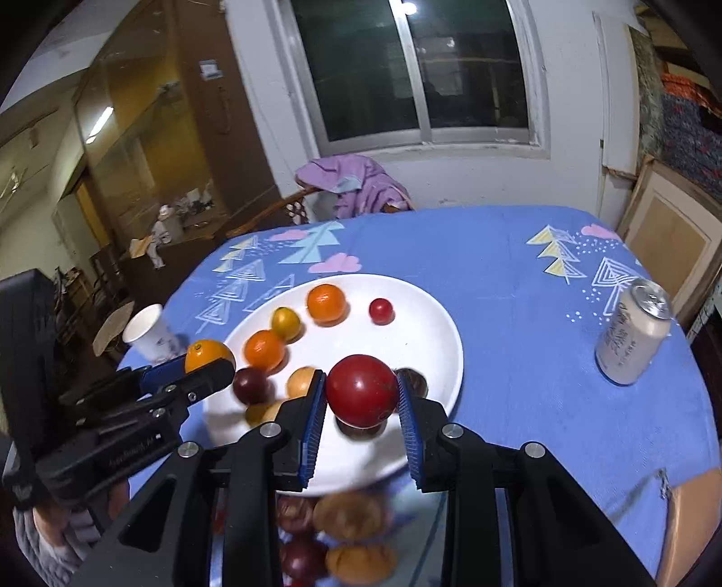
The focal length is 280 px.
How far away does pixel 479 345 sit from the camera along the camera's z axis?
0.27m

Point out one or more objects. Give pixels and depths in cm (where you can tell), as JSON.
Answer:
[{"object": "drink can", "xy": [634, 332]}, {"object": "red tomato", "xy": [361, 396], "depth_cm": 10.8}]

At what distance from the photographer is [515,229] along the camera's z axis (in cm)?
40.3

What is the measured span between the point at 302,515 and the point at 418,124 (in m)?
1.47

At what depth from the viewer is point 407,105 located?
42.24 inches

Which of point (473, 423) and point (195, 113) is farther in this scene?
point (195, 113)

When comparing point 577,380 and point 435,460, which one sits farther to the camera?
point 577,380

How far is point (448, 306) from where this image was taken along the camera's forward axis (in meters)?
0.32

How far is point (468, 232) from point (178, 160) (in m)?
1.41

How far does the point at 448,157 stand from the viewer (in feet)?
3.53

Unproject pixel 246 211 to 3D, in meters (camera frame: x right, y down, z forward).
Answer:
(-0.540, -0.447, 1.155)

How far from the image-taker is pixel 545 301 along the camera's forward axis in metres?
0.28

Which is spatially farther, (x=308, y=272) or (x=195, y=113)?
(x=195, y=113)

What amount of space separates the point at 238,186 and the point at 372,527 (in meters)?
1.34

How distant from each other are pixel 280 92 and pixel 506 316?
1400 millimetres

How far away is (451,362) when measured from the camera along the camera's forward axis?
8.93 inches

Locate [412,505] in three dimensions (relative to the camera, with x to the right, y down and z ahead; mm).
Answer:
(37, 149, 170)

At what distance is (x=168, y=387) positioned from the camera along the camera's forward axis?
0.12 m
